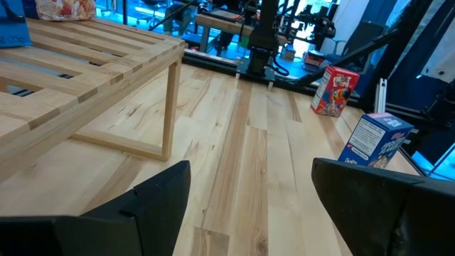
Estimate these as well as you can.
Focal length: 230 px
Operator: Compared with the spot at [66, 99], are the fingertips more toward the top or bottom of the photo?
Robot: bottom
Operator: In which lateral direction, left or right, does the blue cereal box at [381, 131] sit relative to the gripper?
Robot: right
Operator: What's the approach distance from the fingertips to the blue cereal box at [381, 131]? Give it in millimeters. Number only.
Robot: 196
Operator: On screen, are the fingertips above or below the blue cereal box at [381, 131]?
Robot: below
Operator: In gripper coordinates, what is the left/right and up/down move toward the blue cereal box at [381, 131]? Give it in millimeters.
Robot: right 196 and down 53
